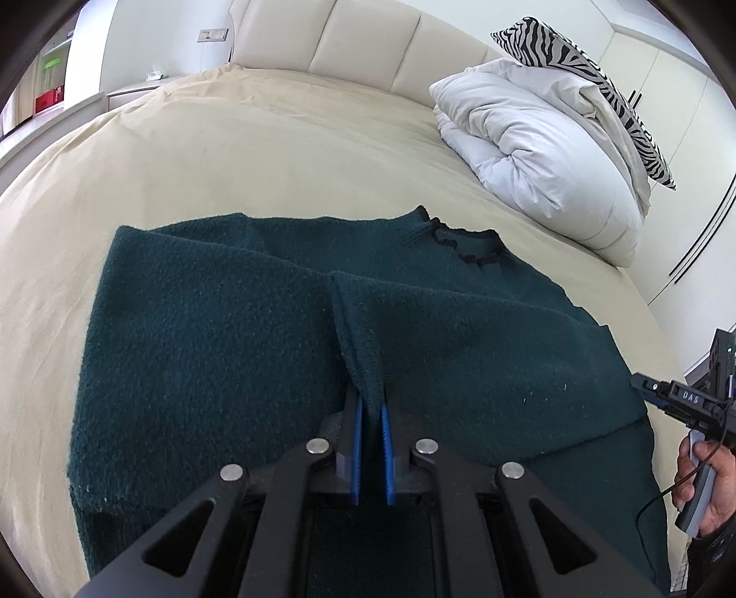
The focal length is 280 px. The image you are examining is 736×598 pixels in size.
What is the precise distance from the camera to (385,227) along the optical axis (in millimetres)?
202

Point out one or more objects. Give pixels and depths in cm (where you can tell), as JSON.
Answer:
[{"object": "dark green knit sweater", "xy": [221, 349], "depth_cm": 9.9}, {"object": "folded white duvet", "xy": [538, 156], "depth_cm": 33.7}, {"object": "bed", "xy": [229, 152], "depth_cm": 21.6}, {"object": "zebra-print pillow", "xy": [587, 73]}, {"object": "padded headboard", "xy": [363, 41]}]

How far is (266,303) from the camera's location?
0.118 meters

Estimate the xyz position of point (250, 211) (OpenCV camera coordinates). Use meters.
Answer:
(-0.080, -0.072, 0.171)

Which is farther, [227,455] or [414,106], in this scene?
[414,106]

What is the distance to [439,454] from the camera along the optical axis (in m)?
0.073

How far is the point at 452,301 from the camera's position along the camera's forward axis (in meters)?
0.160

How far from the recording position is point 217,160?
0.201 metres

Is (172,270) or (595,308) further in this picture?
(595,308)

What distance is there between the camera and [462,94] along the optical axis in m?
0.445

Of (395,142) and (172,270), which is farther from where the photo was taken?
(395,142)

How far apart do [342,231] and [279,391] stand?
118mm

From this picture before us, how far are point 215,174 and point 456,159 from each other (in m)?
0.535

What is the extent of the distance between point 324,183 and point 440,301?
15.3 centimetres

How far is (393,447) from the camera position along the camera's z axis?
0.079 m

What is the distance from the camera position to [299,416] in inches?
3.91

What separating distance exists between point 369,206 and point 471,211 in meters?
0.152

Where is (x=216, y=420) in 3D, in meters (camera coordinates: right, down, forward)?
(-0.054, 0.037, 0.085)
